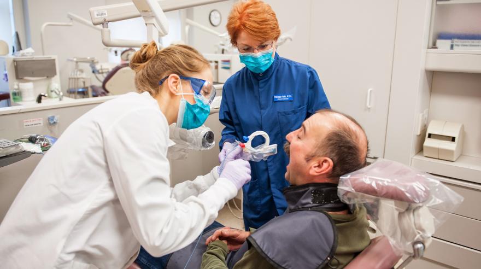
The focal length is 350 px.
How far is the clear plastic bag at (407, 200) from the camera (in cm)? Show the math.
Endpoints: (349, 173), (427, 241)
True span ≈ 25.6 cm
Apparent span = √((427 − 349)² + (241 − 173)²) = 103 px
Depth = focal length × true span / apparent span = 350 × 25.6 / 103 = 87.0 cm
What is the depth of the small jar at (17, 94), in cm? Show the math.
Endpoints: (15, 83), (17, 102)
True span ≈ 13.9 cm
Apparent span = √((17 − 15)² + (102 − 83)²) = 19 px
Depth = focal length × true span / apparent span = 350 × 13.9 / 19 = 256.1 cm
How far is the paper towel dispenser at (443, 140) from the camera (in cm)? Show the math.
Endpoints: (425, 137), (463, 144)
True span ≈ 23.6 cm
Apparent span = √((463 − 425)² + (144 − 137)²) = 39 px
Depth = focal length × true span / apparent span = 350 × 23.6 / 39 = 211.8 cm
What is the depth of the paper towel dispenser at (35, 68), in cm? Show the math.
Endpoints: (14, 68), (56, 67)
True span ≈ 31.2 cm
Apparent span = √((56 − 14)² + (68 − 67)²) = 42 px
Depth = focal length × true span / apparent span = 350 × 31.2 / 42 = 260.0 cm
